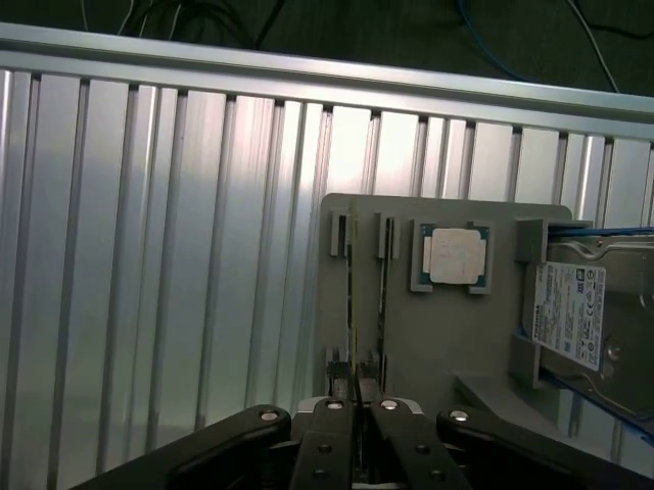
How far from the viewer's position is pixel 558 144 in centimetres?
33.8

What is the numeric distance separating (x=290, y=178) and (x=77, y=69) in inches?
7.72

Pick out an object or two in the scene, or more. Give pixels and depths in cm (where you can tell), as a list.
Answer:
- hard drive (573, 316): 25.9 cm
- tray (429, 346): 32.8 cm
- square silver CPU (455, 254): 31.5 cm
- ram (354, 295)

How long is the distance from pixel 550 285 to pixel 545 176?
0.102 metres

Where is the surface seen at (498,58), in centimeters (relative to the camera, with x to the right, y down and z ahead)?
(51.1, -56.9, 118.3)

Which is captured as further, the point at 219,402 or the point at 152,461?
the point at 219,402

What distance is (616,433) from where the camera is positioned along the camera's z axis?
34.5cm

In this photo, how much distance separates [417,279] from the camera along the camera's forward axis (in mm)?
317

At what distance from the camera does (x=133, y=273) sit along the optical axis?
0.330 meters

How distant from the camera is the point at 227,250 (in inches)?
13.02

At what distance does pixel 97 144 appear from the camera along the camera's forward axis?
32.7 centimetres

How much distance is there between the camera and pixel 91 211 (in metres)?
0.328

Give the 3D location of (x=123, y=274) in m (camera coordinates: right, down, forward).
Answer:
(-0.167, 0.020, 0.330)

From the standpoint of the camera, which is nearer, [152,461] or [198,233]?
[152,461]

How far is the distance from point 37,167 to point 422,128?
12.58 inches

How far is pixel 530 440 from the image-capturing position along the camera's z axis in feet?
0.293

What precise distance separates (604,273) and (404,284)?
13.7 centimetres

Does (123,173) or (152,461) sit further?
(123,173)
